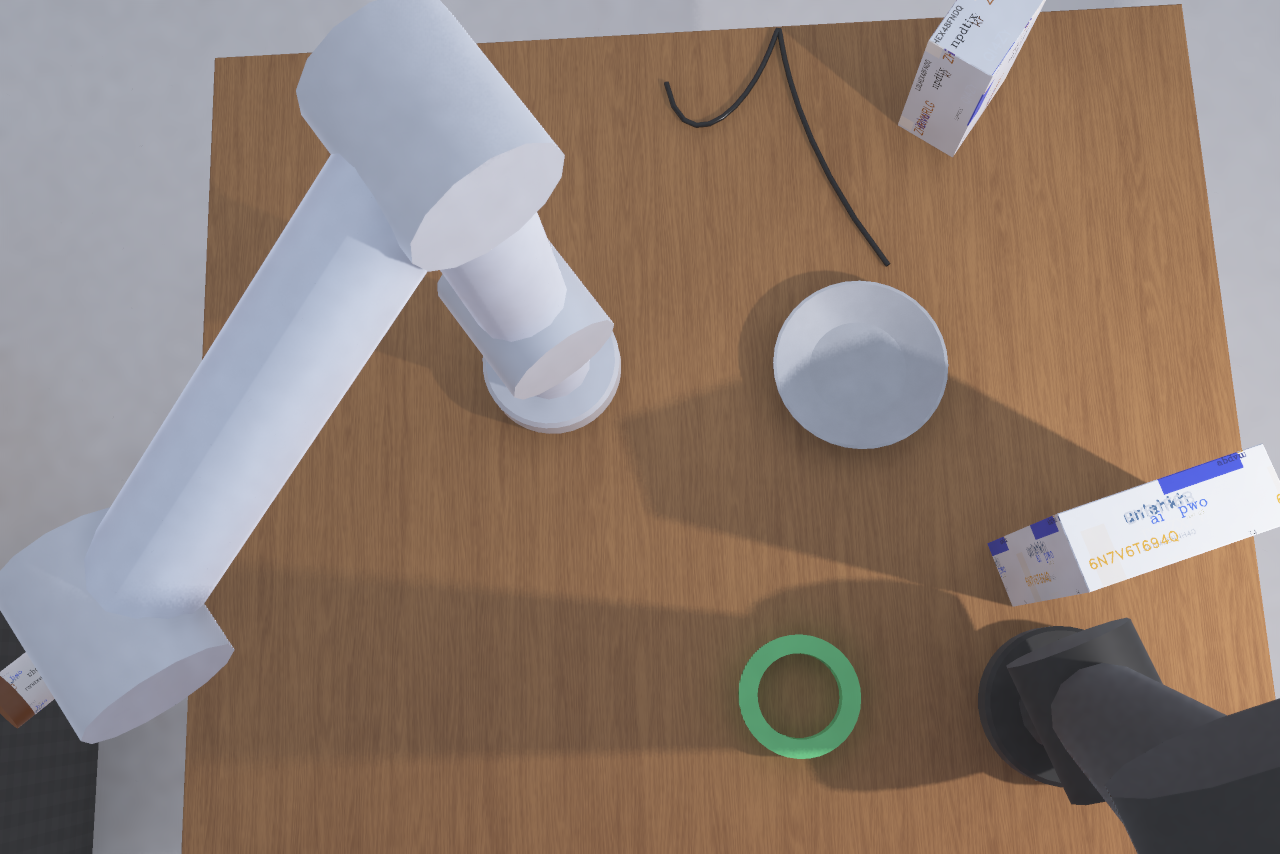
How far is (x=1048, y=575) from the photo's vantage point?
0.963 meters

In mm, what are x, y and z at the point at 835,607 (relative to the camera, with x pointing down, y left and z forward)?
(168, -182, 1106)

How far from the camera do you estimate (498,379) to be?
1.130 m

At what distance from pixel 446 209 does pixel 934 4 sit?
185.4 centimetres

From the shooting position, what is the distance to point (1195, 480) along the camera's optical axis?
0.893 metres

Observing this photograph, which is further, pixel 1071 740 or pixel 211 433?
pixel 1071 740

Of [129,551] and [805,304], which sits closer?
[129,551]

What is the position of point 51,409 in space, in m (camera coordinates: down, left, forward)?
(-0.032, 1.060, 2.137)

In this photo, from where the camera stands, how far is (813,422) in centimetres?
112.3

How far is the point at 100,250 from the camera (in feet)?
7.196

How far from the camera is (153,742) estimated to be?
2012 millimetres

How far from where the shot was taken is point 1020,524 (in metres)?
1.113

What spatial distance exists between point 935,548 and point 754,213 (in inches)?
14.68

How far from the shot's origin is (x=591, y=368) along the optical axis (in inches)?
44.38

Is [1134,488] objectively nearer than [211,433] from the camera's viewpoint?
No

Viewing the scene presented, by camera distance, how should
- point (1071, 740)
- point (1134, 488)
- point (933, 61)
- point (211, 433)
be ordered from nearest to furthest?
point (211, 433)
point (1071, 740)
point (1134, 488)
point (933, 61)

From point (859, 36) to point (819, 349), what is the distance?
1.104 ft

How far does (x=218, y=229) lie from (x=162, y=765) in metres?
1.168

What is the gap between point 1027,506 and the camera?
1.116 metres

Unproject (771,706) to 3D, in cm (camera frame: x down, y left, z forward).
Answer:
(25.7, -12.1, 109.2)

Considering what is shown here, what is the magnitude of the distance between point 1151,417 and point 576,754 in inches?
24.69

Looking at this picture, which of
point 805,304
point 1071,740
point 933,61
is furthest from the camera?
point 805,304

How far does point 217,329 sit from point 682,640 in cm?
55.7
